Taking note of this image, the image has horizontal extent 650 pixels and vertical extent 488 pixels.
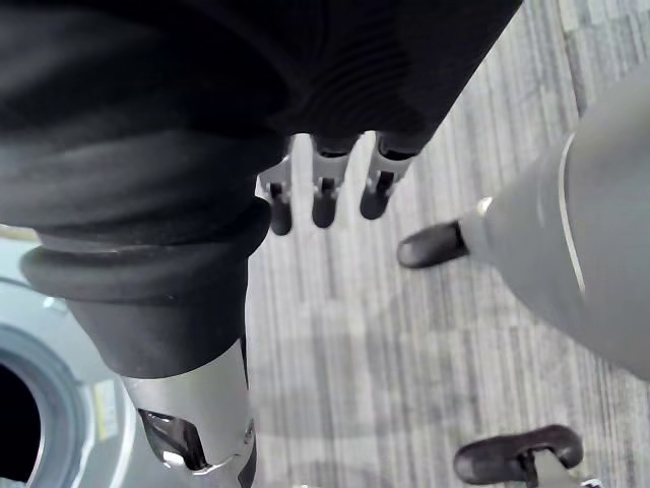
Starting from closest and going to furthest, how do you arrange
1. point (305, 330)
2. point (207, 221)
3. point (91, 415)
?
point (207, 221), point (91, 415), point (305, 330)

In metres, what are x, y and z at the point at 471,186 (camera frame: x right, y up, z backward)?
(0.280, 0.125, -0.548)

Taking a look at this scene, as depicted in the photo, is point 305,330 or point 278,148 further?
point 305,330

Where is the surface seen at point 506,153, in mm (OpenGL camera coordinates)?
(332, 180, -532)

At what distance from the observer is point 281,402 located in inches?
26.52

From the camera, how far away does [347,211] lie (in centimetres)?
62.4

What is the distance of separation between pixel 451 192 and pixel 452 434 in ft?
1.44

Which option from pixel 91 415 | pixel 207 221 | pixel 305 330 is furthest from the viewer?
pixel 305 330

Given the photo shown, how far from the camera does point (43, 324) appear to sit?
0.43m

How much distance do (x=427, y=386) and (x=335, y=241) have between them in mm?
326

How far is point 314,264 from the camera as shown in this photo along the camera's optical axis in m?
0.65

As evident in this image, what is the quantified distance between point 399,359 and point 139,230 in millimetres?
601

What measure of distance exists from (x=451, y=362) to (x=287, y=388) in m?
0.34

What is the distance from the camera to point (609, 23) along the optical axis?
1.600 feet

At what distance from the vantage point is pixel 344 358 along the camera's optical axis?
62.3 cm

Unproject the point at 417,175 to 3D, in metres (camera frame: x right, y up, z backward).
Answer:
(0.193, 0.153, -0.579)

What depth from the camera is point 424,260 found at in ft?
1.80

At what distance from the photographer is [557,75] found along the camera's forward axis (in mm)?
512

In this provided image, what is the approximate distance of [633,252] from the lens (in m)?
0.15

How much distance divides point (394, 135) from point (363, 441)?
0.65 m

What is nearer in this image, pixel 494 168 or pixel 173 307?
pixel 173 307

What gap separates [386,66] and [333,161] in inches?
2.93

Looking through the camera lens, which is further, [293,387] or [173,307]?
[293,387]
